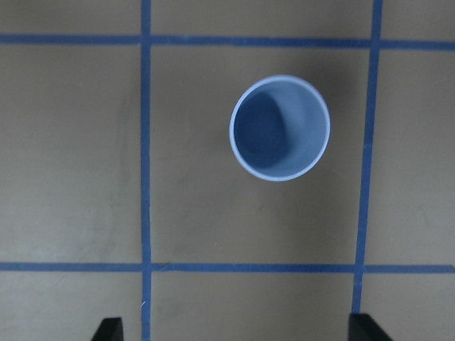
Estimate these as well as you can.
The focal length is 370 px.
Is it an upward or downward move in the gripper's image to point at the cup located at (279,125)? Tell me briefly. Up.
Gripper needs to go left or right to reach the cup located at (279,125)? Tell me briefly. I'm going with right.
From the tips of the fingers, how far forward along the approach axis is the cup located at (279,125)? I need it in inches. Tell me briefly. Something like 9.5 in.
